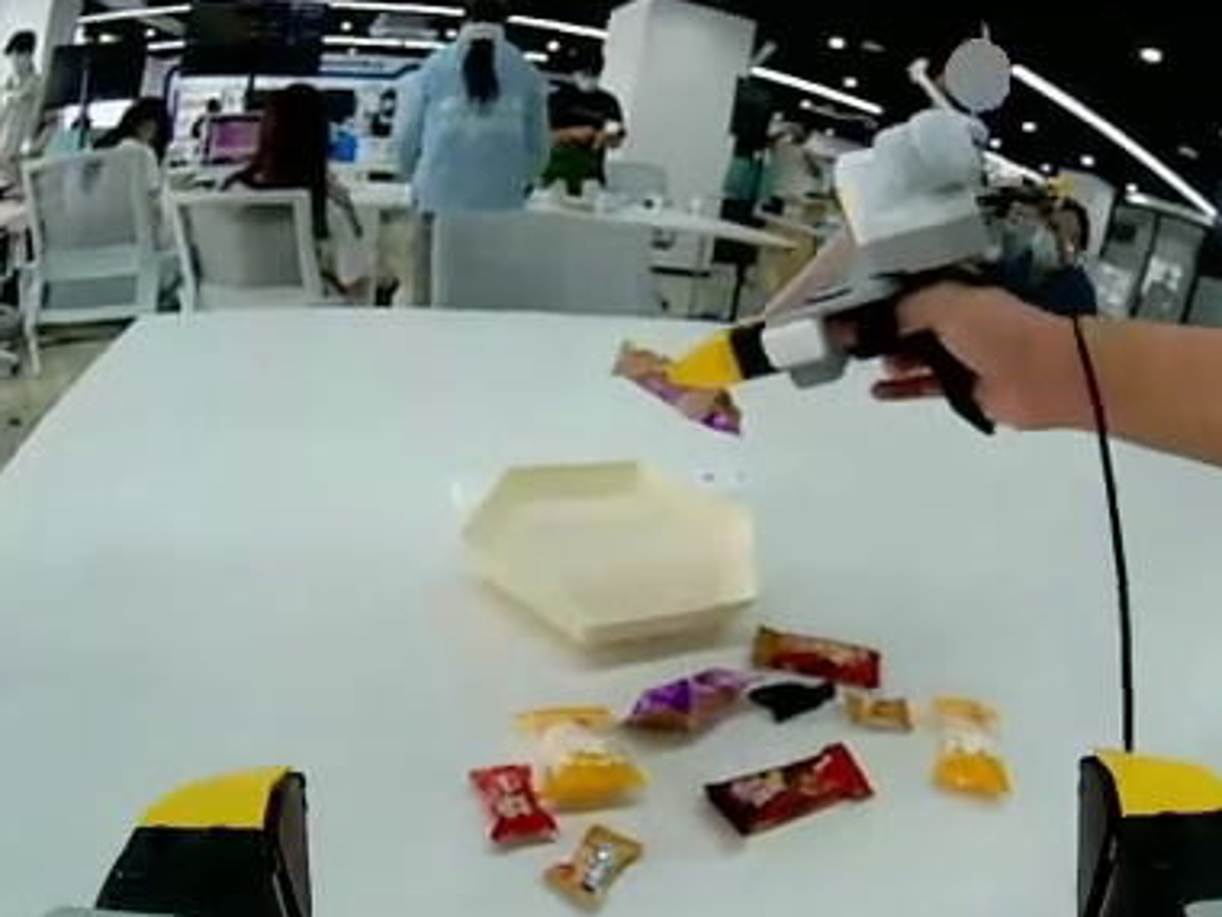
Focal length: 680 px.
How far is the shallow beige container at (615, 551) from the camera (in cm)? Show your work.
Real size ≈ 19.5 cm
Edge pixels: (475, 560), (751, 546)
Size in pixels = sqrt((751 - 475)^2 + (560 - 546)^2) = 276 px
Distance from the camera = focal length * real size / size in pixels = 680 * 19.5 / 276 = 48.0 cm
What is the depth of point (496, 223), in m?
1.123
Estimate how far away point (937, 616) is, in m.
0.495
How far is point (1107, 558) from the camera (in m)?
0.634
